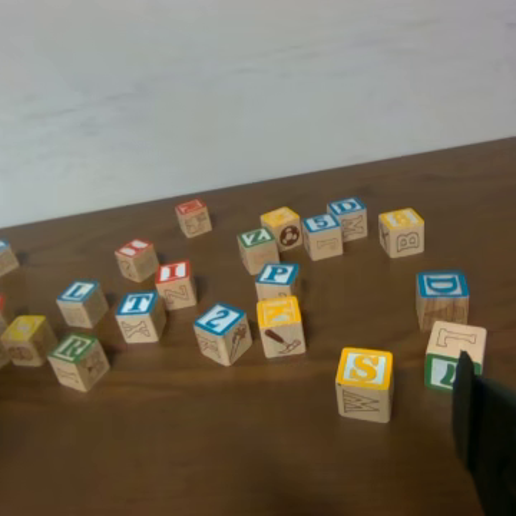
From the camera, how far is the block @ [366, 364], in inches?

10.9 inches

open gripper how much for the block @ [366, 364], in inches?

1.2 inches

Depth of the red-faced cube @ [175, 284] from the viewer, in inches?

15.8 inches

